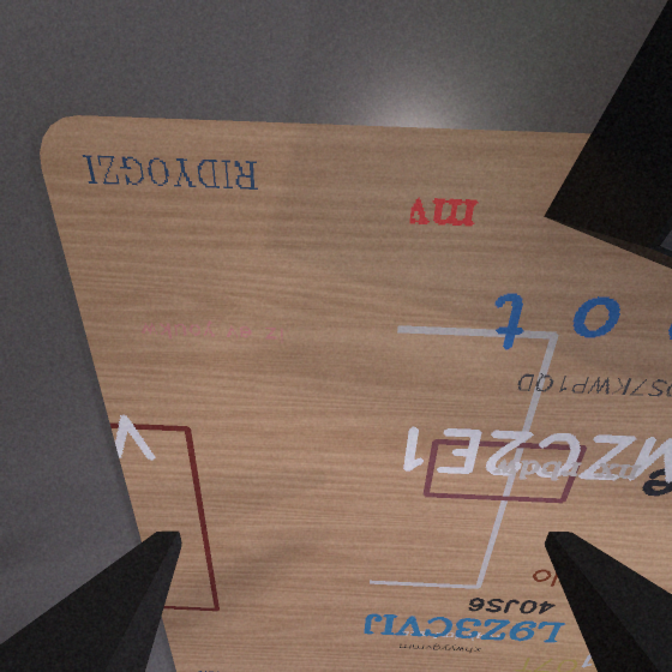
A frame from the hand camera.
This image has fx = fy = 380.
Input: Exercise: find the lateral displacement from the fingertips to point column 561, row 642.
Output: That's 0.093 m right.
Input: Fingertips to point column 555, row 88: how far?
Output: The fingertips are 0.112 m from point column 555, row 88.
Input: Quick sanity check: is point column 502, row 391 closer than 0.094 m to the end effector tips?
Output: yes
Input: Give the up/down error between the gripper's forward axis and point column 561, row 642, measured in the wrist camera view.
Output: Looks like 0.112 m down.
Input: How far does the arm still need to advance before the fingertips are even with point column 561, row 642?
Output: Estimated 0.030 m.
